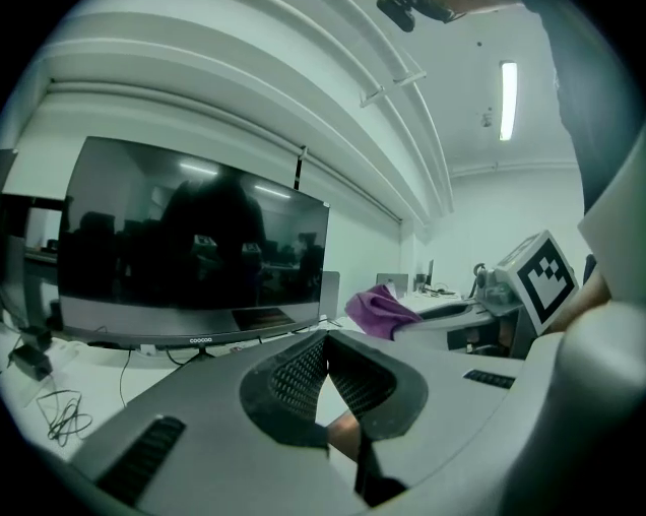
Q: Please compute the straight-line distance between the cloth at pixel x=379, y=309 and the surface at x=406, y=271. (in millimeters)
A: 2080 mm
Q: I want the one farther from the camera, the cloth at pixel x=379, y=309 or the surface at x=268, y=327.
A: the surface at x=268, y=327
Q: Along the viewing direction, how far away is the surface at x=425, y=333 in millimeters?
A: 122 mm
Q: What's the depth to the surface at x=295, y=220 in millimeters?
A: 370 mm
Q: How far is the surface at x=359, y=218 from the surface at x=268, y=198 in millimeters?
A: 1115 mm
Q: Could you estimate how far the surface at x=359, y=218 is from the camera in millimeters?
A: 1320 mm
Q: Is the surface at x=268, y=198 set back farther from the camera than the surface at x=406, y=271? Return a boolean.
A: false
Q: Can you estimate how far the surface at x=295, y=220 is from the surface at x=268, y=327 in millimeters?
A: 266 mm
